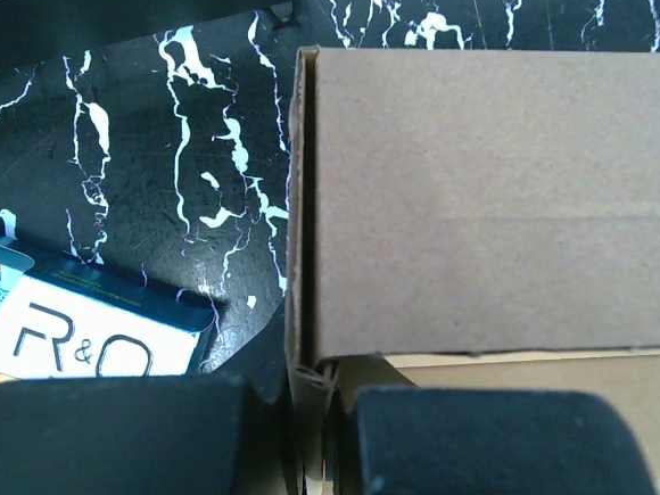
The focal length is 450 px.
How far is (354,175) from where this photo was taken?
65 mm

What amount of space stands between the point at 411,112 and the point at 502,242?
25mm

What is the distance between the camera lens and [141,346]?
7.78 inches

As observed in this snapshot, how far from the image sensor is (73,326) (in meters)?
0.196

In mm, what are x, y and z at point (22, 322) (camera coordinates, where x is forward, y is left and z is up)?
(194, 138, -34)

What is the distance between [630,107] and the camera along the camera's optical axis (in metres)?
0.074

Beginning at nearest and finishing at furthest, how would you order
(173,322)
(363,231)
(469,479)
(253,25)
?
(469,479)
(363,231)
(173,322)
(253,25)

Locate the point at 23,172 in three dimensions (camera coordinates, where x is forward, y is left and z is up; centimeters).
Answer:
(22.8, 16.1, 3.9)

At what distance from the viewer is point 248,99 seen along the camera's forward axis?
23.1 cm

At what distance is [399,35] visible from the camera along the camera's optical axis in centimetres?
23.3

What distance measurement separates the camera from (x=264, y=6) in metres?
0.200

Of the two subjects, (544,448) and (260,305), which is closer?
(544,448)

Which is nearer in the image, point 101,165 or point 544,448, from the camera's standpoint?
point 544,448

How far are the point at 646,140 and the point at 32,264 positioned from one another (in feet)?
0.770

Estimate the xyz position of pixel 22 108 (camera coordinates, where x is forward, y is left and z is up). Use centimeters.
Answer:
(22.5, 16.0, 7.2)

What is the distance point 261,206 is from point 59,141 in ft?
0.362

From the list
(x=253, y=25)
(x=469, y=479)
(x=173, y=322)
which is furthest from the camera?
(x=253, y=25)

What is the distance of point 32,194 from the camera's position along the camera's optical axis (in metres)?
0.228

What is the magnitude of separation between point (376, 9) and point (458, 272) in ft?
0.700

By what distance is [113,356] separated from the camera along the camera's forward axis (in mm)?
197

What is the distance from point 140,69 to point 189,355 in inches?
5.83

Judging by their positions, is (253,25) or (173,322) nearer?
(173,322)
